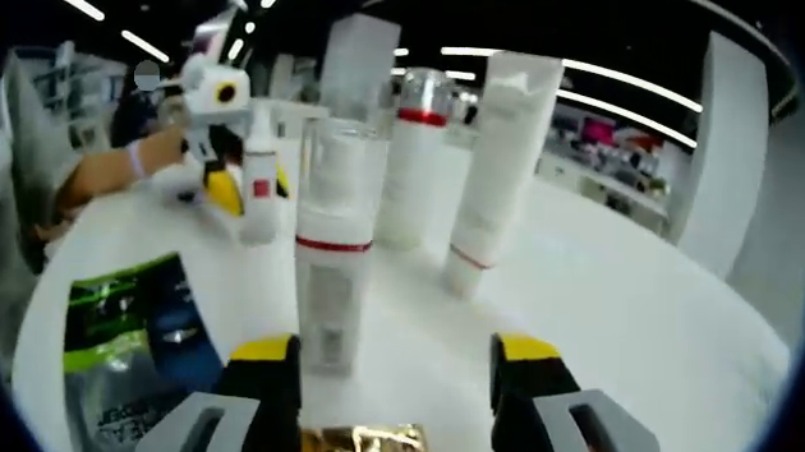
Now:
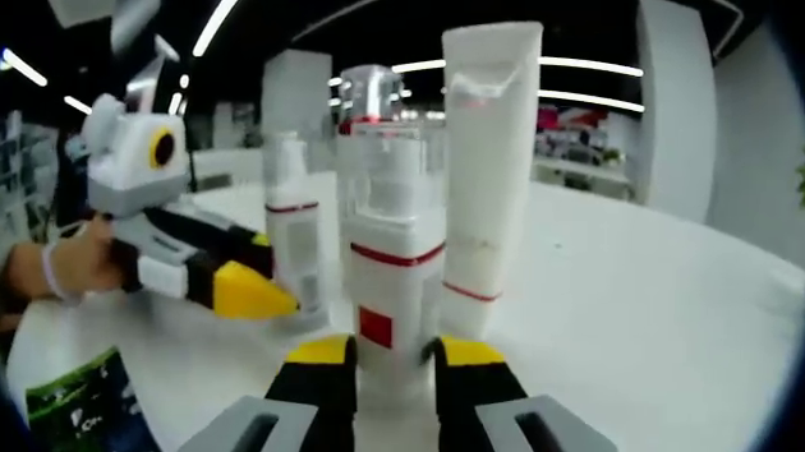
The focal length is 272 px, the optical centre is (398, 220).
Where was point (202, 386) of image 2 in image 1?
[250, 287]
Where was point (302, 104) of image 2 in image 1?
[365, 68]
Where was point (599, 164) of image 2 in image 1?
[644, 190]
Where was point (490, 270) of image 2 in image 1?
[488, 243]
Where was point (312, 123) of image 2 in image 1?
[372, 88]
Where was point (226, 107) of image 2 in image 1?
[288, 60]
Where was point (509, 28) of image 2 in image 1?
[537, 61]
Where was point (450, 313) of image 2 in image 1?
[452, 272]
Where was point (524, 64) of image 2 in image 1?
[542, 95]
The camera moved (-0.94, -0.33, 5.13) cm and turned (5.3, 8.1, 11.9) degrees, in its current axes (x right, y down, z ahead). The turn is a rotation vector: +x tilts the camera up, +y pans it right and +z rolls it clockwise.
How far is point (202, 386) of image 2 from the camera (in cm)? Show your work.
Match in image 1: (250, 287)
Lens distortion: too large to triangulate
Depth by eye ≈ 9.6 cm
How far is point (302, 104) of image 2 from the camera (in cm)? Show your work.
Match in image 1: (365, 68)
Lens distortion: too large to triangulate
Depth by eye ≈ 403.3 cm
